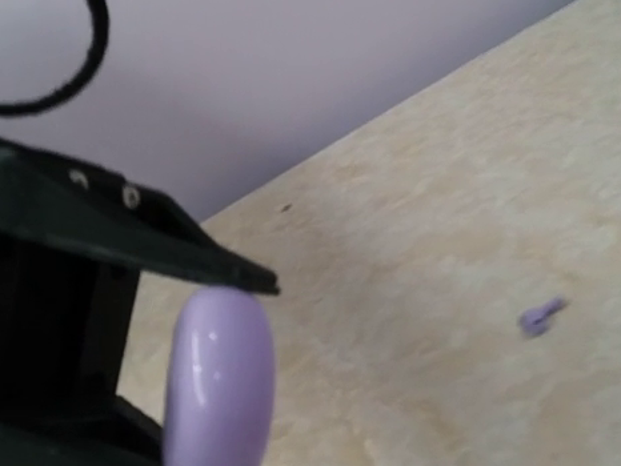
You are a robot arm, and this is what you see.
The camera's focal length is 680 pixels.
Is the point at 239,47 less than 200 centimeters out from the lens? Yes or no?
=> yes
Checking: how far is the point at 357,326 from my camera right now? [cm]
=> 49.5 centimeters
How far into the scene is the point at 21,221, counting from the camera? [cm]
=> 16.9 centimeters
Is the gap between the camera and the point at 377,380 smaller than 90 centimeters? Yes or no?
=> yes
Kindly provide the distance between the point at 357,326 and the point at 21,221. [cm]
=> 35.2 centimeters
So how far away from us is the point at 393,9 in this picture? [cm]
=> 80.0 centimeters
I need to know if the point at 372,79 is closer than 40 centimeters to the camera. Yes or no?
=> no
